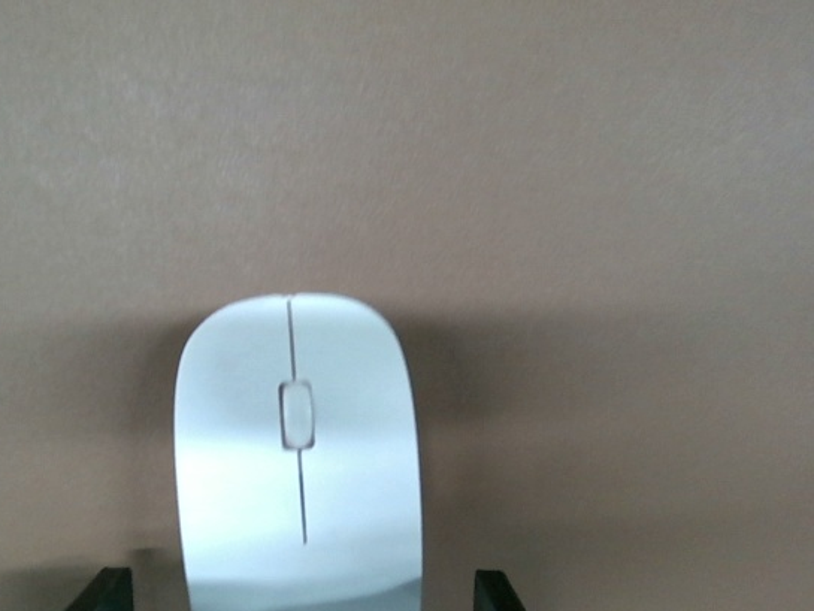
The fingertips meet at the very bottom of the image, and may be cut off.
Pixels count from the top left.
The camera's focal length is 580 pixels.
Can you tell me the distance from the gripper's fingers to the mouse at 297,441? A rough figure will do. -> 2 inches
